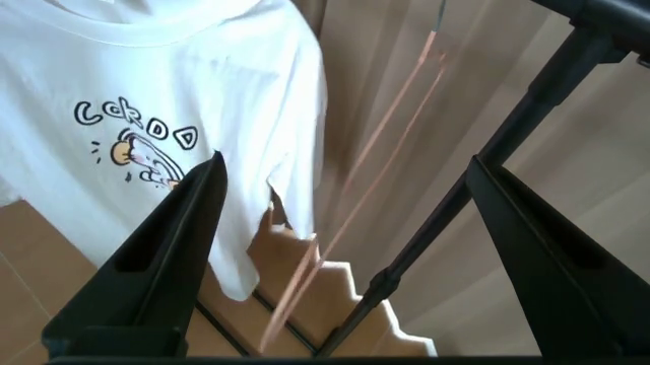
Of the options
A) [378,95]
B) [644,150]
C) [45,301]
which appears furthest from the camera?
[45,301]

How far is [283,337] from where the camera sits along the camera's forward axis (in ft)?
3.594

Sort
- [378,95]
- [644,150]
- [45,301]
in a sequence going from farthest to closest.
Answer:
[45,301] → [378,95] → [644,150]

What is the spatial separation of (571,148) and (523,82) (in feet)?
0.453

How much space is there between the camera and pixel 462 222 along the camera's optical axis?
0.780 meters

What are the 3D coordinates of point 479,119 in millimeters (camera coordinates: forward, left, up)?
(586, -280, 116)

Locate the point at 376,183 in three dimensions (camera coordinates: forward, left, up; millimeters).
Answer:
(871, -139, 1)

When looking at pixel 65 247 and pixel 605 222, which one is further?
pixel 65 247

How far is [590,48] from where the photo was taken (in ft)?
0.589

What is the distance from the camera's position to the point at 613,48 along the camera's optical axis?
0.175 m

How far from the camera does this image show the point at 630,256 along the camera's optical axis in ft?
1.908

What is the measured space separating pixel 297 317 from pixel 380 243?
40.1 cm

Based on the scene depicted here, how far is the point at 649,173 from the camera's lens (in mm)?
487

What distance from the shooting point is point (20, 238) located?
1.114 metres

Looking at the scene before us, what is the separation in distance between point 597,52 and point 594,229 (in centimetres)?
55.8

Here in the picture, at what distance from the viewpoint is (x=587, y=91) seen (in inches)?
18.34

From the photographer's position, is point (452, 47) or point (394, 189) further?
point (394, 189)

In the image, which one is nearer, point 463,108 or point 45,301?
point 463,108

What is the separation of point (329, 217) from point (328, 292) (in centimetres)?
30.4

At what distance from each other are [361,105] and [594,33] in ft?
1.874

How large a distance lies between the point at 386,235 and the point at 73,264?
3.474 feet

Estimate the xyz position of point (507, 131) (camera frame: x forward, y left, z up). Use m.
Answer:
(0.238, -0.134, 0.038)

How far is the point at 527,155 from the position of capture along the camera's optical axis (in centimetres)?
58.0
